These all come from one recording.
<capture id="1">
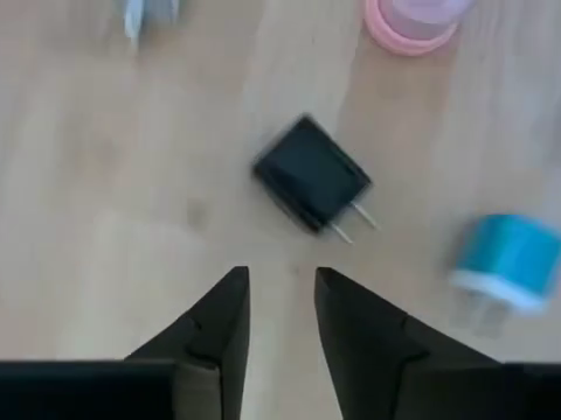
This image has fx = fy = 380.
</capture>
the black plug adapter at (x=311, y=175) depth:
164 millimetres
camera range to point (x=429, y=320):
181 millimetres
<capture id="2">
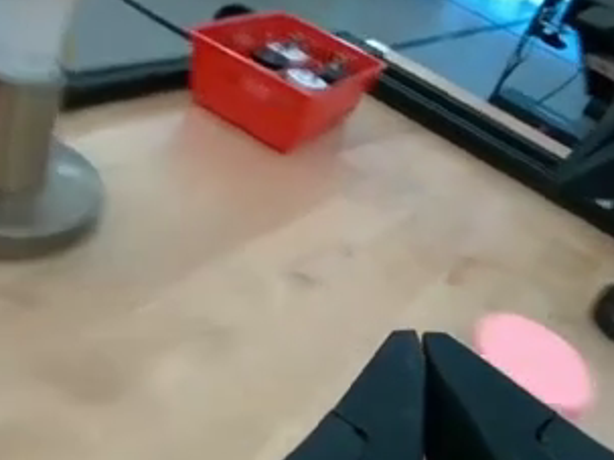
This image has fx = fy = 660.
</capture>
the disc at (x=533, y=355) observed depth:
219 millimetres
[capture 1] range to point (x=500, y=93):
191 millimetres
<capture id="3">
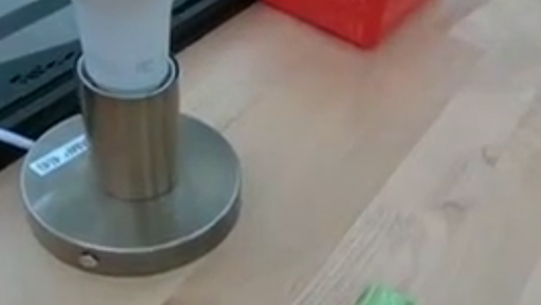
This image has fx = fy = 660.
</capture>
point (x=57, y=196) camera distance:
319 millimetres
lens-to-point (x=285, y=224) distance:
339 millimetres
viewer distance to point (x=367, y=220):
343 millimetres
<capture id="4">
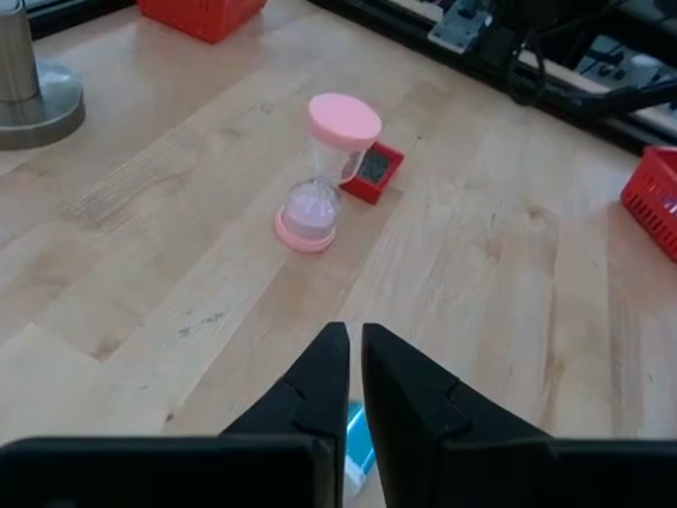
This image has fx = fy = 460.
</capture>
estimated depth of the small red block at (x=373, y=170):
384 millimetres
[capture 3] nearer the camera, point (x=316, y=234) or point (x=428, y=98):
point (x=316, y=234)
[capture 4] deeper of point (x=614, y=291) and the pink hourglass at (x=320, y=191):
point (x=614, y=291)
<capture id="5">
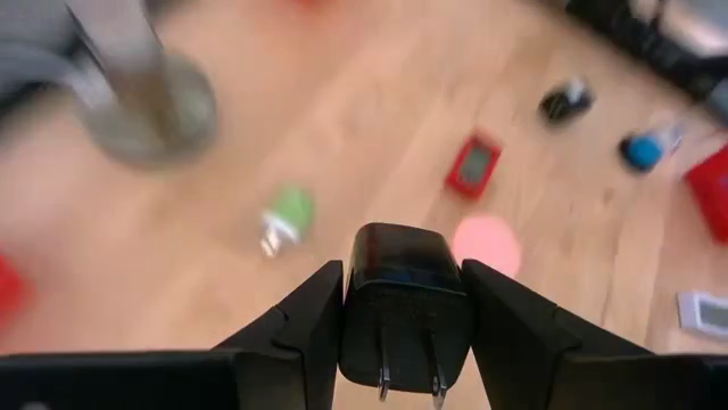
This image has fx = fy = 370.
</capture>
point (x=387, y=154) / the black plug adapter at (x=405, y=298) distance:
258 millimetres
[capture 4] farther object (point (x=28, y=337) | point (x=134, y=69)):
point (x=134, y=69)
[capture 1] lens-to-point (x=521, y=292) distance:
156 millimetres
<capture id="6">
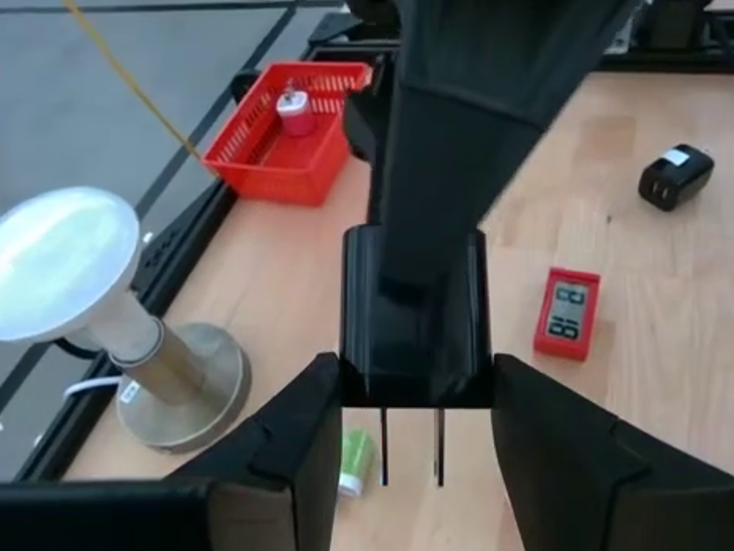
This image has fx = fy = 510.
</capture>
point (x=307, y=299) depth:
413 millimetres
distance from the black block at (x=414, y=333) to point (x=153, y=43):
3066 millimetres
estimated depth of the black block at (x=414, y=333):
104 millimetres
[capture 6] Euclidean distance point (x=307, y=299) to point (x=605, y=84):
351 millimetres
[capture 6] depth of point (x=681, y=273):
358 millimetres
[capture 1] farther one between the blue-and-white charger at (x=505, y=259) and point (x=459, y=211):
point (x=459, y=211)
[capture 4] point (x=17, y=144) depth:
298 millimetres
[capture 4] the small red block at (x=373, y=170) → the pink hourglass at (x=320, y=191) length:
96 millimetres
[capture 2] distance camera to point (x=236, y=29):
543 millimetres
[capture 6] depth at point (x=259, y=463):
62 millimetres
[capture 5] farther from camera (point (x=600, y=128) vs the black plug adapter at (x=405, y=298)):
point (x=600, y=128)
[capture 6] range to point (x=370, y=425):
340 millimetres
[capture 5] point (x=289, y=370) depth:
55 millimetres
